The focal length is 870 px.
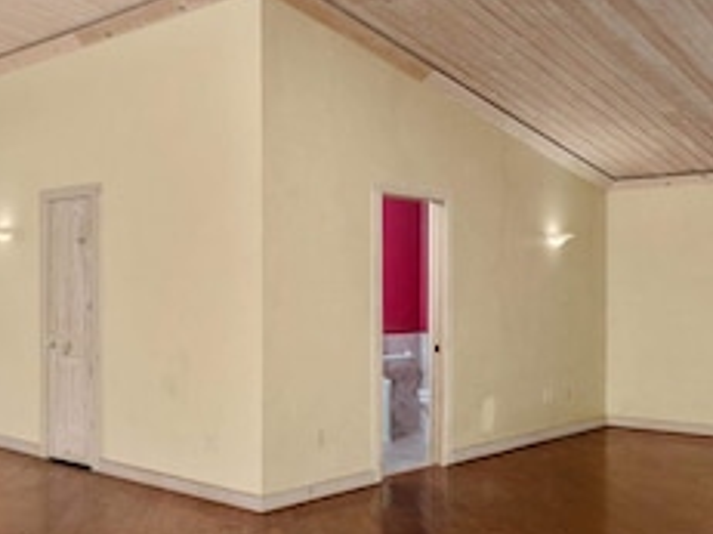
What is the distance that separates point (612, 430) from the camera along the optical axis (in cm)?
867

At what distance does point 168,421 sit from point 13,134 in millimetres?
2859

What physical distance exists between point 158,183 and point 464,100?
8.22 feet

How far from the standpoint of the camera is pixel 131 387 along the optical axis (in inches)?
224

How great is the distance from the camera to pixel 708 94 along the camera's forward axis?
652 centimetres

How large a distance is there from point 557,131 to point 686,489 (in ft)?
9.86

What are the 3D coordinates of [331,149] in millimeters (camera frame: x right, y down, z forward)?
(-201, -740, 5577)

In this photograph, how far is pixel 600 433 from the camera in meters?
8.46

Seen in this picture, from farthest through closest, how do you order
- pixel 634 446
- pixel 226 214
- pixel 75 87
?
1. pixel 634 446
2. pixel 75 87
3. pixel 226 214

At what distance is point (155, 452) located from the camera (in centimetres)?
552

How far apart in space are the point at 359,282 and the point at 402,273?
1.98 m

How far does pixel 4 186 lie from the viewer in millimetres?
6748

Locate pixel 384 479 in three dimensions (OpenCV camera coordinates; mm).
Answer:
(145, 1469, 6000)

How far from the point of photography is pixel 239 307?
16.8ft

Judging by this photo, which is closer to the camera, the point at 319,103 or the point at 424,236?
the point at 319,103

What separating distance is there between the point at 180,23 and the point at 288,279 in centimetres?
177

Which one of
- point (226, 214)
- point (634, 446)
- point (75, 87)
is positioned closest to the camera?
point (226, 214)

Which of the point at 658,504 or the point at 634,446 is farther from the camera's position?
the point at 634,446

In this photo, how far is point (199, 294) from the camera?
17.5 ft

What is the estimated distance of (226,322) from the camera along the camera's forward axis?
17.0 ft

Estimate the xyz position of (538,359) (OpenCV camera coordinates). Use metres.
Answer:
(1.50, 0.82, 7.82)

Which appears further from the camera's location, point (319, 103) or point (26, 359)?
point (26, 359)

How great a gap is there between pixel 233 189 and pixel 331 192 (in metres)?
0.72
